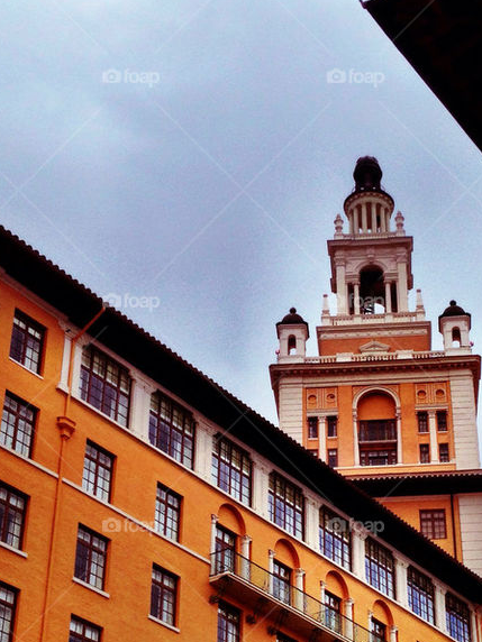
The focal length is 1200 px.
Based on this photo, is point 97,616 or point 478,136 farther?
point 97,616

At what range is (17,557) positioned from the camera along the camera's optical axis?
28098 millimetres

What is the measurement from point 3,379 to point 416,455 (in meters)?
35.3

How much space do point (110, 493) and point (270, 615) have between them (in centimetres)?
696

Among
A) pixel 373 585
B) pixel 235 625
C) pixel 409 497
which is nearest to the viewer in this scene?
pixel 235 625

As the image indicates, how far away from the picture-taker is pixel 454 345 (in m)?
67.2

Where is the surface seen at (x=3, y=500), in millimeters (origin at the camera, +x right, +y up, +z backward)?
(-5660, -4293, -28782)

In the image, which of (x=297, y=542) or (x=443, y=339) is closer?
(x=297, y=542)

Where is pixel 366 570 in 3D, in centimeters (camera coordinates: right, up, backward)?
(443, -882, -4148)

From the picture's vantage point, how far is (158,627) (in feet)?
102

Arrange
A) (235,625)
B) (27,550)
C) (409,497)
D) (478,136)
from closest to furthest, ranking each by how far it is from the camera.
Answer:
(478,136) < (27,550) < (235,625) < (409,497)

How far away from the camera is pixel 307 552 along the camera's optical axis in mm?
38860

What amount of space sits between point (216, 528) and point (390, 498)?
21.8 meters

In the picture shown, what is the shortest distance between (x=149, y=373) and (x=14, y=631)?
33.5 ft

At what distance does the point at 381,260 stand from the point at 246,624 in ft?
158

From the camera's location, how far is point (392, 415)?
64894 millimetres

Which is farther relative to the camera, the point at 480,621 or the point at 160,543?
the point at 480,621

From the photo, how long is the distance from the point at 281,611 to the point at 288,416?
31.4 metres

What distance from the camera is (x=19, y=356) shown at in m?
31.4

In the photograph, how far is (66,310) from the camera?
110 ft

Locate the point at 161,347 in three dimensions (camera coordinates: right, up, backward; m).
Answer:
(-2.28, -0.78, -34.80)

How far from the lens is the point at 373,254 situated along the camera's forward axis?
80546 mm

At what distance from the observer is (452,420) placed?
6258cm
